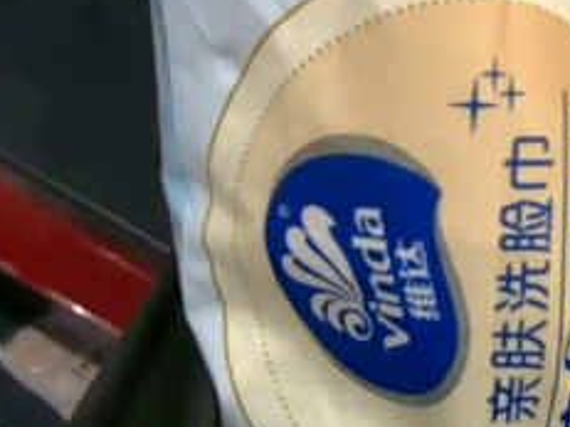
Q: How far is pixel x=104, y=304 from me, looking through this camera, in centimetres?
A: 35.6 cm
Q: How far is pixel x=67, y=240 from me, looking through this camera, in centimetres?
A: 34.7 cm
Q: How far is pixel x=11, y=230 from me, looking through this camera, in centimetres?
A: 35.6 cm
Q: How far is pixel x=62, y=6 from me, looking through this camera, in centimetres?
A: 40.4 cm
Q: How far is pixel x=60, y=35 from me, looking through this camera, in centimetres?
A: 39.4 cm
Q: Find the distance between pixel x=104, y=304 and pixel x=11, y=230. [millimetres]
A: 51 mm
